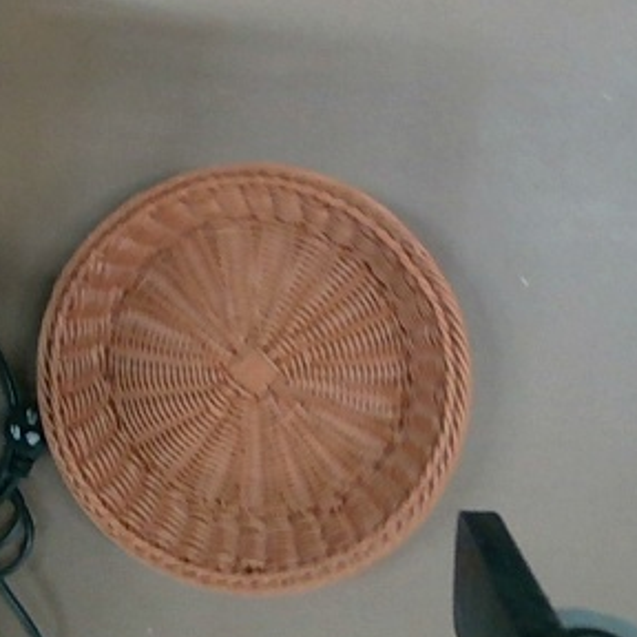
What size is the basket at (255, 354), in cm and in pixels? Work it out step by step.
Real size: about 29.1 cm
Opposite edges: (38, 379), (470, 379)
Size in the image = 470 - 38 = 432 px
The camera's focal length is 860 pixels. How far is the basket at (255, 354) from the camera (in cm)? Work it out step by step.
Depth = focal length * real size / size in the image = 860 * 29.1 / 432 = 57.9 cm
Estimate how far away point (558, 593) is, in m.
0.62
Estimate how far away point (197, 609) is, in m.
0.65
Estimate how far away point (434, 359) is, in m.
0.58
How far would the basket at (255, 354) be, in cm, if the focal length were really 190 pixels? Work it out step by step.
Depth = focal length * real size / size in the image = 190 * 29.1 / 432 = 12.8 cm
